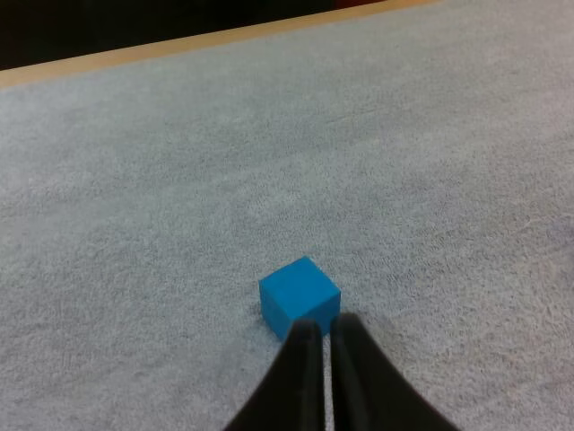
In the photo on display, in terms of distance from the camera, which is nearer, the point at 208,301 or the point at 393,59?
the point at 208,301

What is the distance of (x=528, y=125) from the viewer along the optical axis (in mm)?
351

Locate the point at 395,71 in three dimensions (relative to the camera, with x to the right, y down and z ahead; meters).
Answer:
(0.075, -0.118, 0.422)

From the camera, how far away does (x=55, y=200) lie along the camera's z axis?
0.32 metres

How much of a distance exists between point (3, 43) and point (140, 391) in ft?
1.49

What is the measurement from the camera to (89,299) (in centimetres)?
25.5

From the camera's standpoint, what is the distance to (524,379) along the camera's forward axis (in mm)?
215

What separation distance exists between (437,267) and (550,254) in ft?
0.18

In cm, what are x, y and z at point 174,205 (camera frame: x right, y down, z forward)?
(-6.9, -1.1, 30.7)

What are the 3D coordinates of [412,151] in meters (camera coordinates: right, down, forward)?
(0.070, -0.045, 0.337)

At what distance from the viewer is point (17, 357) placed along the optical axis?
0.23 m

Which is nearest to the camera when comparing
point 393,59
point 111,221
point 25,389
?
point 25,389

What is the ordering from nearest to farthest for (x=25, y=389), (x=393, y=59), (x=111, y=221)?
1. (x=25, y=389)
2. (x=111, y=221)
3. (x=393, y=59)

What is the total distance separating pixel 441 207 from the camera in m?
0.29

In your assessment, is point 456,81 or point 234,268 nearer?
point 234,268

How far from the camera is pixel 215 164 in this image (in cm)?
33.8

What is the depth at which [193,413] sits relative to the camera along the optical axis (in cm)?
20.5

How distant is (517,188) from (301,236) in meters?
0.12

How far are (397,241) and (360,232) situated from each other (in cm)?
2.0

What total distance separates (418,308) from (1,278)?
200mm

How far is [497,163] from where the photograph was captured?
0.32 metres

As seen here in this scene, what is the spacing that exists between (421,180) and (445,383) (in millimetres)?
133

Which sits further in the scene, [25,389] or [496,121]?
[496,121]
